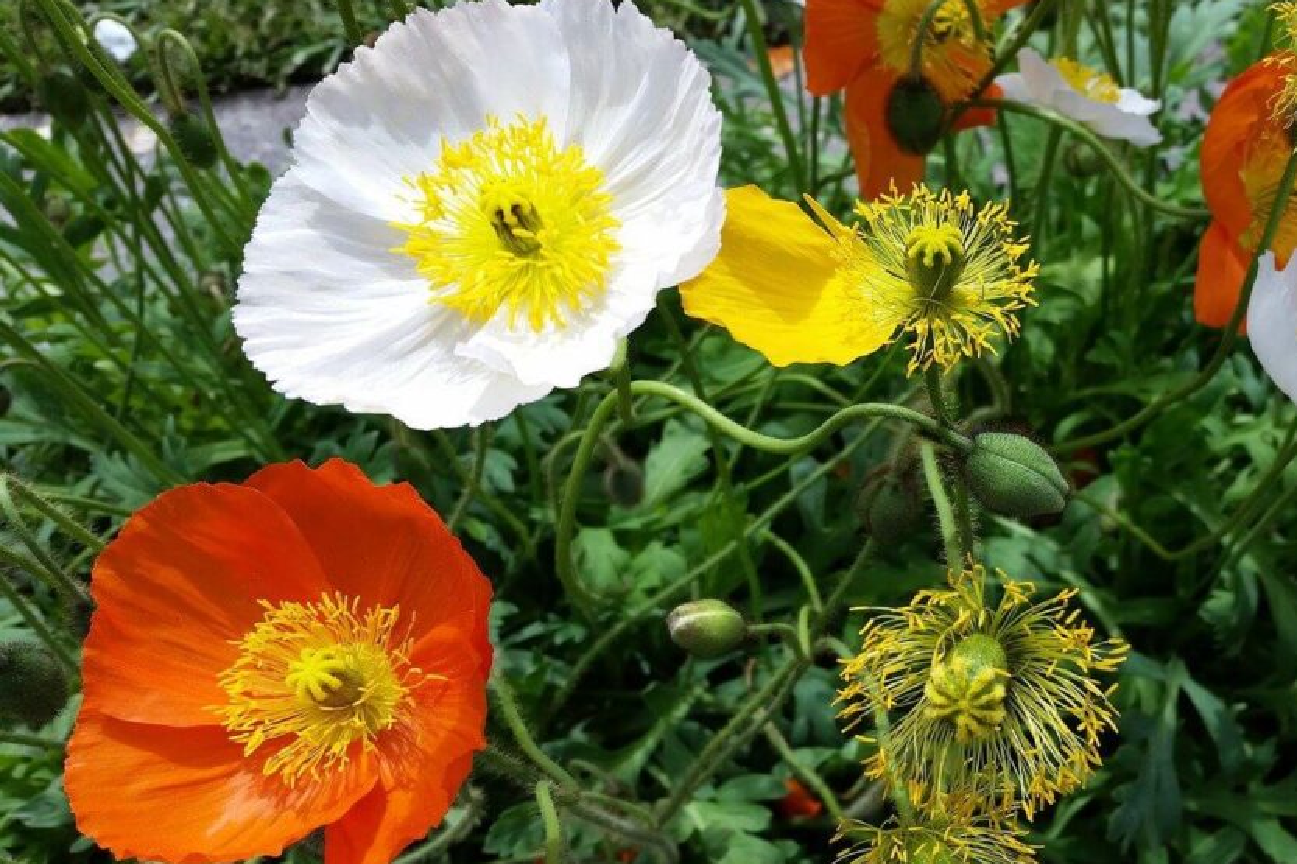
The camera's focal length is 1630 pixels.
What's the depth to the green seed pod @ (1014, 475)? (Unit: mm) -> 254 millimetres.
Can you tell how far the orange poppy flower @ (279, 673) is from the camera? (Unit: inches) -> 11.0 inches.
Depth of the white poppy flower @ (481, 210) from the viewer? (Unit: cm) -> 27.8 centimetres.
